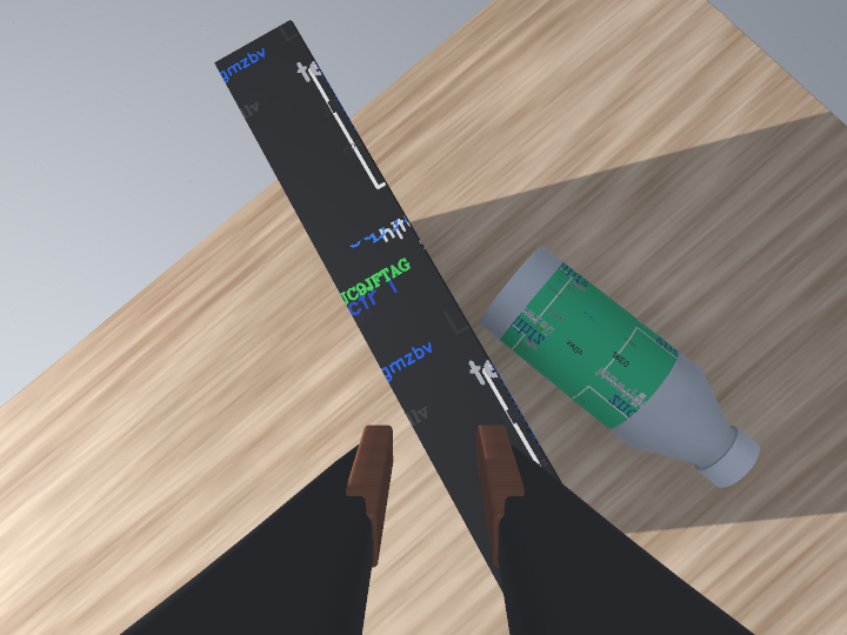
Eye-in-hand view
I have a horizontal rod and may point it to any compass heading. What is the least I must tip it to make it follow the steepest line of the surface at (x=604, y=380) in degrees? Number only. 29
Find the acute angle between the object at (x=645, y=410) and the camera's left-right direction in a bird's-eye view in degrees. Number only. 40
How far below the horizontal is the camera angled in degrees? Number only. 80
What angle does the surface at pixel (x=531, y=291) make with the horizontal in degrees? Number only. 3
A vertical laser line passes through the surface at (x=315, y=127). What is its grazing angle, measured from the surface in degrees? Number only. 90
